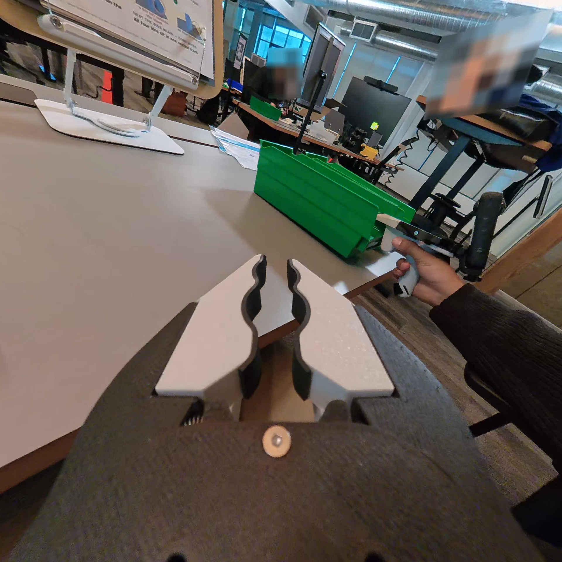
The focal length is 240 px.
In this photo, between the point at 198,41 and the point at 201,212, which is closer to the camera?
the point at 201,212

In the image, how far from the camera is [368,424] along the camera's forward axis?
5.8cm

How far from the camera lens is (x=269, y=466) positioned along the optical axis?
0.047 meters

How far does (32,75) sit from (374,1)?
5833mm

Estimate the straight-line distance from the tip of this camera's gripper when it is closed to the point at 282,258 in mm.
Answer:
210

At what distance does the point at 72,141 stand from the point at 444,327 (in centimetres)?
67.2

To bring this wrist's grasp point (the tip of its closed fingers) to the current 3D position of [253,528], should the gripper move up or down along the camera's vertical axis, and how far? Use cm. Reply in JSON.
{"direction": "down", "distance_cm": 5.6}

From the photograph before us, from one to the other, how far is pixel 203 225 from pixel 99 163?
7.73 inches

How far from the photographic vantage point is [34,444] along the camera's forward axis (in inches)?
4.85

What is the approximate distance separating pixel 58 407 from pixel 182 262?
0.538ft

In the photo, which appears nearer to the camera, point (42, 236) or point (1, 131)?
point (42, 236)

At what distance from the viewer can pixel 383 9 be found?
14.740 feet

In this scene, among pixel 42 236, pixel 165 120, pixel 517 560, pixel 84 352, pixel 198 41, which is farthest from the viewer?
pixel 165 120

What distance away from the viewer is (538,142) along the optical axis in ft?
3.881

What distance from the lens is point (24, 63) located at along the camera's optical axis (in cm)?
285.1

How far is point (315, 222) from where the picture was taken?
0.442m

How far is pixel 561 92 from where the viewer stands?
403.9cm

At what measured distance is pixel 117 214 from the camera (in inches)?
11.39

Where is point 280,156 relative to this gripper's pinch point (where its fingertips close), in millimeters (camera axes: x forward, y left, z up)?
(289, 1, 219)

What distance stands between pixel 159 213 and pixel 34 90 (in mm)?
479

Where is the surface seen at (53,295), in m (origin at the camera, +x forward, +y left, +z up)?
(0.185, 0.178, -0.011)

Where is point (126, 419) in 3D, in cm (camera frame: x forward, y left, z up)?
(5.8, 3.8, -3.4)

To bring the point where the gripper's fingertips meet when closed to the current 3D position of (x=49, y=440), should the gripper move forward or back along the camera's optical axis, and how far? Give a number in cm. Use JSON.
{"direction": "back", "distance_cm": 2.6}

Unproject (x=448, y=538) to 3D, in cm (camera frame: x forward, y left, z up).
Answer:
(3.8, -2.7, -4.2)

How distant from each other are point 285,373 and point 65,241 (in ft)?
0.853

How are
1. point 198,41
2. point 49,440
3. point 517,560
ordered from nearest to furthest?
point 517,560 < point 49,440 < point 198,41

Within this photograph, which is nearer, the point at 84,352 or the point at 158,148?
the point at 84,352
